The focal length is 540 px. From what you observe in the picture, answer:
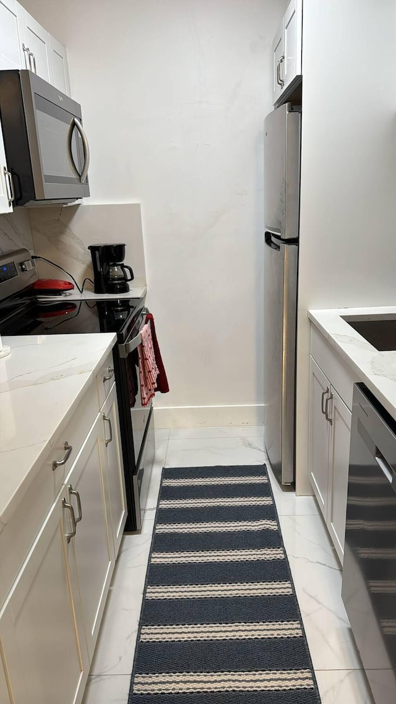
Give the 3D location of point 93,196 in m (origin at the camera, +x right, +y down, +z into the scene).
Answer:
(-0.57, -0.85, 2.94)

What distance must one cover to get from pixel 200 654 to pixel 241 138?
239 centimetres

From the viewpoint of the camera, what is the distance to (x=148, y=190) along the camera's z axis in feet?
9.59

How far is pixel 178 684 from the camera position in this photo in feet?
5.23

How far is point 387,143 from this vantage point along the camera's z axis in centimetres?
208

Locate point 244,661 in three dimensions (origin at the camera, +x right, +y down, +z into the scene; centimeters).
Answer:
(14, 95, 166)

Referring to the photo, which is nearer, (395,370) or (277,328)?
(395,370)

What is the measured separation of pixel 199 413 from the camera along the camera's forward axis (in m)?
3.27

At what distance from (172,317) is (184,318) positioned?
0.07 metres

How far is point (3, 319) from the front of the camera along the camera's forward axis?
2252 mm

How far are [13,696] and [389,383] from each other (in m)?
1.06

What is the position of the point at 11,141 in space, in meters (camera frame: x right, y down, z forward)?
(-0.68, -0.76, 1.96)

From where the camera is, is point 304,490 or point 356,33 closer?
point 356,33

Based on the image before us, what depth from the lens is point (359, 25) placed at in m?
1.97

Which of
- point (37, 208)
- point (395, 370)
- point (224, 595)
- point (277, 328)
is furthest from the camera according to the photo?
point (37, 208)

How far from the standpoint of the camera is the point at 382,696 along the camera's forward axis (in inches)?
51.3

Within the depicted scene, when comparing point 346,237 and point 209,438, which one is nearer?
point 346,237

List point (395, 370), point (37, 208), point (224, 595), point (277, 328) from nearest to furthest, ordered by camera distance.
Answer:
point (395, 370) → point (224, 595) → point (277, 328) → point (37, 208)

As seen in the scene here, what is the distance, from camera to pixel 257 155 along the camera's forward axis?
2.87m

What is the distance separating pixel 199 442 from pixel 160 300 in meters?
0.85

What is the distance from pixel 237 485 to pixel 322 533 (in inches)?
20.5

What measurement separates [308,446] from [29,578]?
5.34 feet

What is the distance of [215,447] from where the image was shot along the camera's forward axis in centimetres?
304
